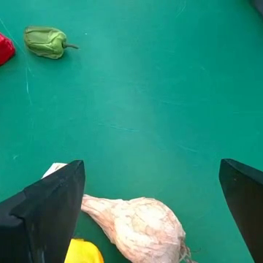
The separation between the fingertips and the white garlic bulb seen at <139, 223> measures 4.4 centimeters.
